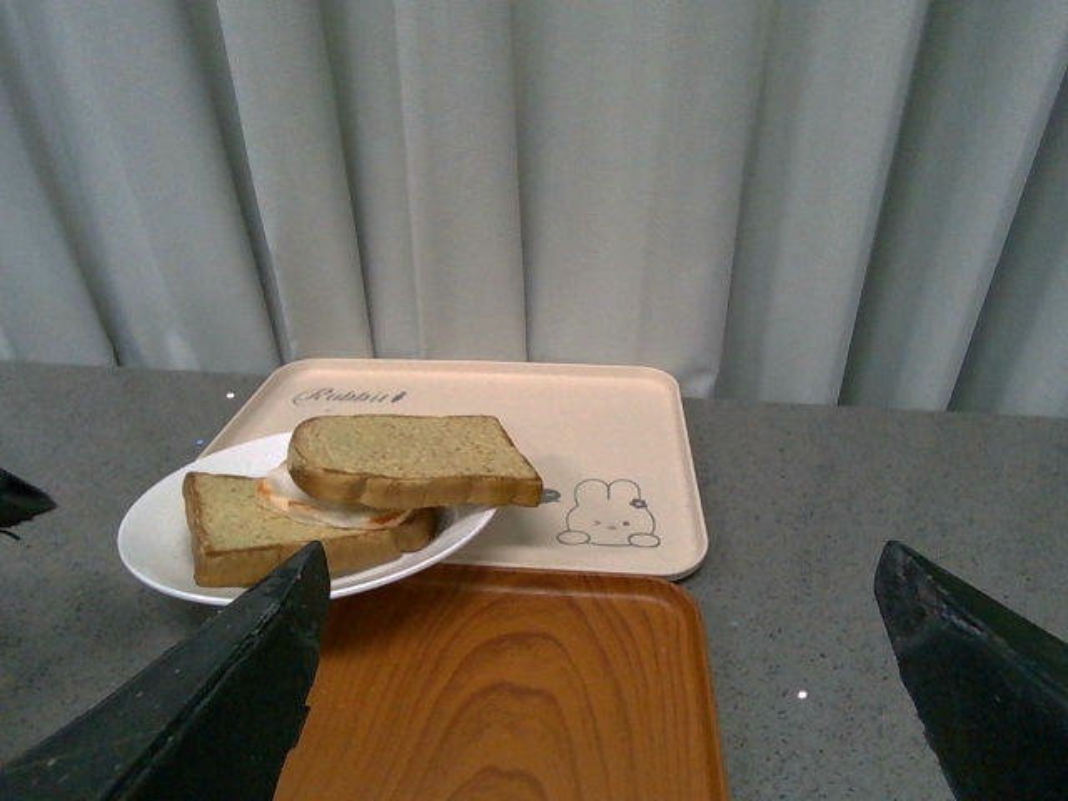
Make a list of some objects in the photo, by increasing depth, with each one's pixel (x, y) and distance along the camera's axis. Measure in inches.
1. brown wooden tray: [448, 681]; 13.6 in
2. bread slice: [236, 541]; 13.9 in
3. bread slice: [376, 461]; 15.0 in
4. white plate: [154, 534]; 15.5 in
5. fried egg: [277, 493]; 15.6 in
6. gray curtain: [815, 201]; 20.5 in
7. beige rabbit tray: [609, 448]; 20.6 in

